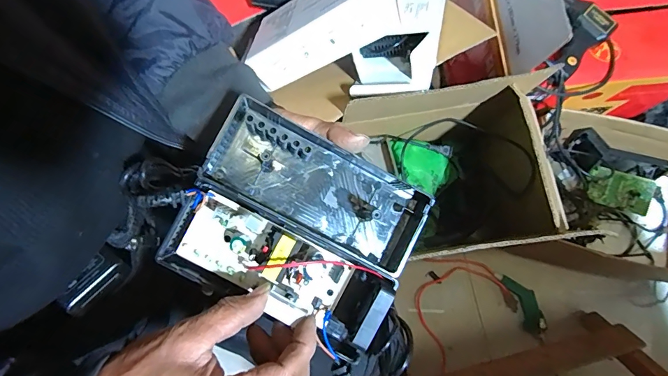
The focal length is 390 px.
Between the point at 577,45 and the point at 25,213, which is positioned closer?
the point at 25,213

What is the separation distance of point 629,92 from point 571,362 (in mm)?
522

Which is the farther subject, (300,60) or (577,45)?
(577,45)

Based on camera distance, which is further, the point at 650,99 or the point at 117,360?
the point at 650,99

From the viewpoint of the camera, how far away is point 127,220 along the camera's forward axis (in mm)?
349

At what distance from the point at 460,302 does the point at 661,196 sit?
0.50 metres

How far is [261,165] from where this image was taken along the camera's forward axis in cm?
32.7

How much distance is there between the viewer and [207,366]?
0.792ft

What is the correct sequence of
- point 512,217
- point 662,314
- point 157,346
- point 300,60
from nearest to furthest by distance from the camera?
point 157,346
point 300,60
point 512,217
point 662,314

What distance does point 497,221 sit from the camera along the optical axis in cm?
76.2

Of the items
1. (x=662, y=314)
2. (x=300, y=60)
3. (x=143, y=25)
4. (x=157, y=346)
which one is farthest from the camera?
(x=662, y=314)

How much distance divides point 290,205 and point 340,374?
0.453ft

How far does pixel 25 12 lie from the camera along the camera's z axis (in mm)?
191

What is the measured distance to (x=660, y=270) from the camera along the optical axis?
0.70 meters

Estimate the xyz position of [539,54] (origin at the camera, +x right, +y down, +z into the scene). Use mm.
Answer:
(320, -209, 609)

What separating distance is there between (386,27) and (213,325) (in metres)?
0.42

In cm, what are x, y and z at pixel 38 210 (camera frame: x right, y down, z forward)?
(-18.8, 1.4, 24.8)

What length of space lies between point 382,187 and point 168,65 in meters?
0.21

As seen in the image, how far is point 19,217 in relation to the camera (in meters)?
0.24

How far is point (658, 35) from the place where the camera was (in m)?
0.70

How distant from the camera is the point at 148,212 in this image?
1.339 ft

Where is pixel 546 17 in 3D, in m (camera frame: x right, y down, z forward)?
(0.322, -0.258, 0.593)

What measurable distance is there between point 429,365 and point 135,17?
2.586 ft
